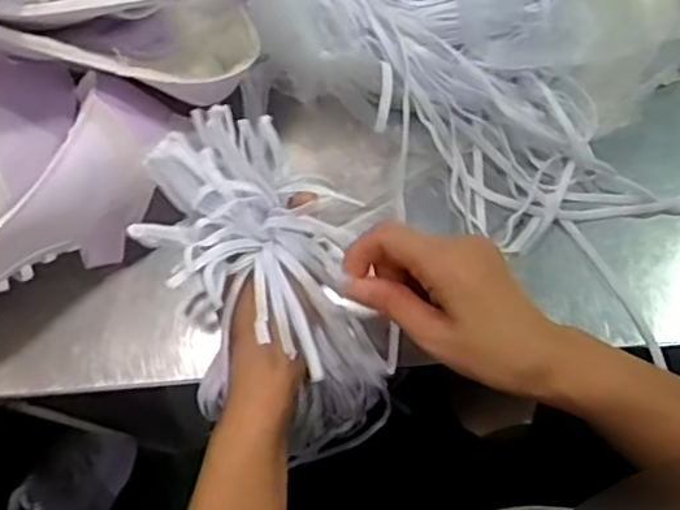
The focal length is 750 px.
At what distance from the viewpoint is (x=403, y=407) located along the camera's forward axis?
0.65 m

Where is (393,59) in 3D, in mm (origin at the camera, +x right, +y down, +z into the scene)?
(36, -130, 496)

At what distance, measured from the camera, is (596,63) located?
0.55 m

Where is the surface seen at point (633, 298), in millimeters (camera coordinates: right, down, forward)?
(203, 30, 509)

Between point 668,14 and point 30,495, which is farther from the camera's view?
point 30,495

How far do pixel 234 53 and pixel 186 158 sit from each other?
11.0 cm

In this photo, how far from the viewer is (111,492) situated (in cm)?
113.9

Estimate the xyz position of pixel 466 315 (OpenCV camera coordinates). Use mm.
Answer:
(65, 31, 381)

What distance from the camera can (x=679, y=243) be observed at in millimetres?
510

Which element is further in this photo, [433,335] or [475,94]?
[475,94]

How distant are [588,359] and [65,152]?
1.009 feet

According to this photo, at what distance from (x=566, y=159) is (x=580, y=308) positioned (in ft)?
0.34

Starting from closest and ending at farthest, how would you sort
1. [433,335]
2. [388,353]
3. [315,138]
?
[433,335], [388,353], [315,138]

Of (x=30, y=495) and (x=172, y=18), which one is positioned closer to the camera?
(x=172, y=18)

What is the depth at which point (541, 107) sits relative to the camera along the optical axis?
52.5 centimetres

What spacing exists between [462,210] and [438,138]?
0.05m

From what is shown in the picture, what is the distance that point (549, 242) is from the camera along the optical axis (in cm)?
51.3

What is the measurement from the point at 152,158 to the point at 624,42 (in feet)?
1.16

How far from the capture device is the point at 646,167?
57.0 cm

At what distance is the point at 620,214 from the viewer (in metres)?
0.52

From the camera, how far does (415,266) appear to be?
0.39 m

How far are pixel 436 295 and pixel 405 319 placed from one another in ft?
0.07

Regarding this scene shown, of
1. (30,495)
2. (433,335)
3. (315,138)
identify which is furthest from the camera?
(30,495)
